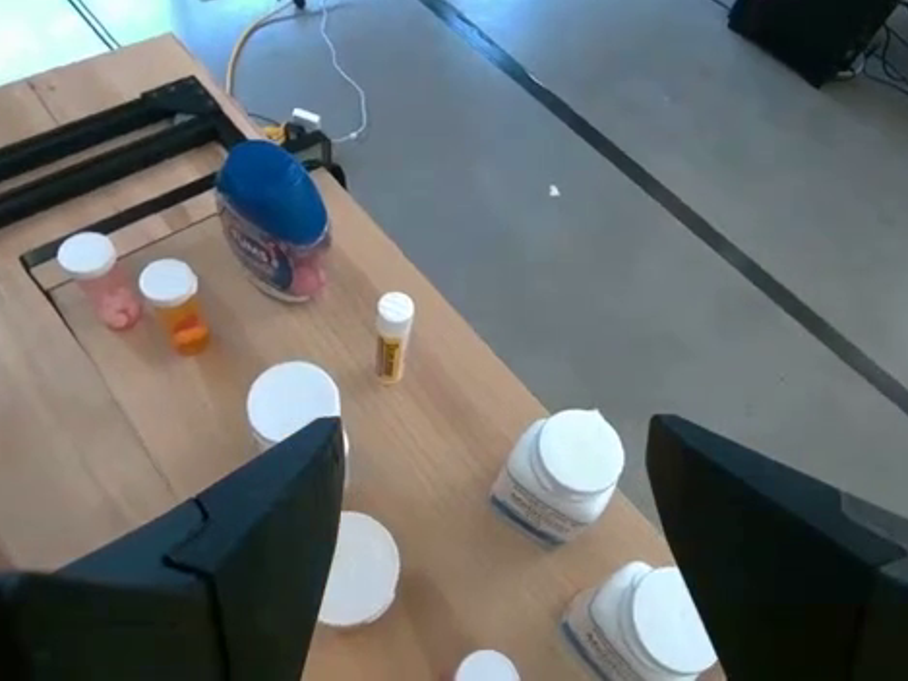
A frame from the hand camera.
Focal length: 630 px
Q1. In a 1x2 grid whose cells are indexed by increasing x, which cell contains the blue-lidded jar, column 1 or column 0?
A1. Column 0.

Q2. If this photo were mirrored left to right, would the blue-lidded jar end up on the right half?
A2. Yes.

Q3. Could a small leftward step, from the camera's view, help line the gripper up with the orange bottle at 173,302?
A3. Yes.

